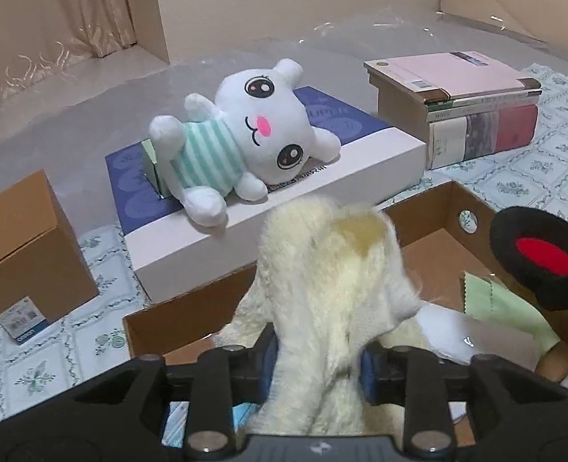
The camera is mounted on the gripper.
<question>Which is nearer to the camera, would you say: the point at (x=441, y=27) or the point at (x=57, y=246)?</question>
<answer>It's the point at (x=57, y=246).</answer>
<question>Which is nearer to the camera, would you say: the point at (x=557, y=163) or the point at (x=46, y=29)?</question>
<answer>It's the point at (x=557, y=163).</answer>
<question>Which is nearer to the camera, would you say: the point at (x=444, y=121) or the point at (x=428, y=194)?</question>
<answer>It's the point at (x=428, y=194).</answer>
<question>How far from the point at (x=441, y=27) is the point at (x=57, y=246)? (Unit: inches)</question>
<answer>55.1 inches or so.</answer>
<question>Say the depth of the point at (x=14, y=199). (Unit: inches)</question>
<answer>That's 14.7 inches.</answer>
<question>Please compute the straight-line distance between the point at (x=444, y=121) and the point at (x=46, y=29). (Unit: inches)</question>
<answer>Estimated: 67.9 inches.</answer>
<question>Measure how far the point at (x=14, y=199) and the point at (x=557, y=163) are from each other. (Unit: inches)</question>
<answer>It comes to 29.3 inches.</answer>
